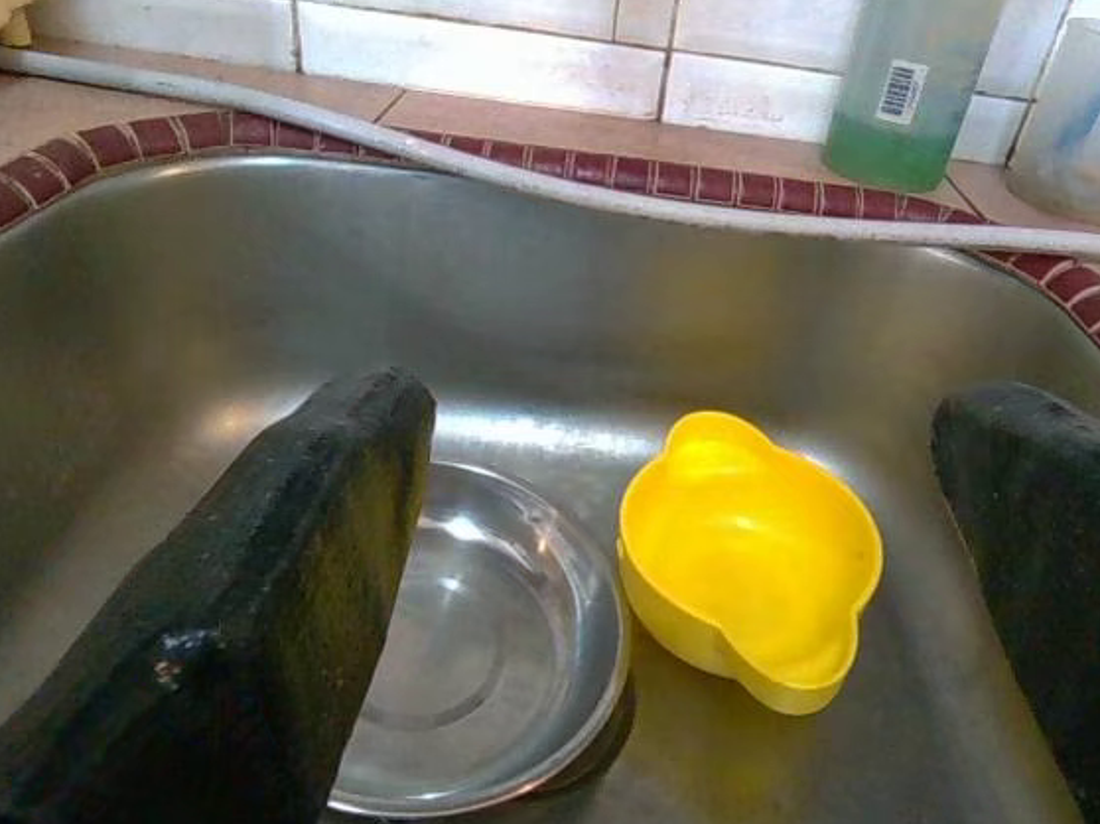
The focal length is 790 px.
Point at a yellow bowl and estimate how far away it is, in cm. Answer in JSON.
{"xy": [750, 554], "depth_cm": 34.4}
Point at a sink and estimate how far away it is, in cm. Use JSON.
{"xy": [219, 288], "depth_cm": 34.4}
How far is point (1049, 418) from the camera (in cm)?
8.4
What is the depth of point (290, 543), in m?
0.062
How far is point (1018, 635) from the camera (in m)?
0.082
